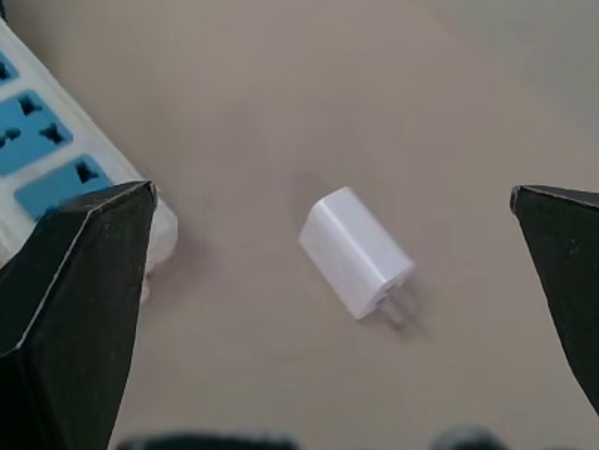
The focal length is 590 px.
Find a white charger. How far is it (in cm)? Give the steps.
Location: (351, 248)
Opposite edges: (318, 201), (406, 320)
Span in pixels = sqrt((406 - 318)^2 + (320 - 201)^2) = 148 px
Actual span ≈ 6.5 cm
Depth = focal length * actual span / span in pixels = 590 * 6.5 / 148 = 25.9 cm
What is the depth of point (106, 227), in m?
0.079
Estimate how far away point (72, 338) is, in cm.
6.6
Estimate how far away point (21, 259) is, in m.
0.067
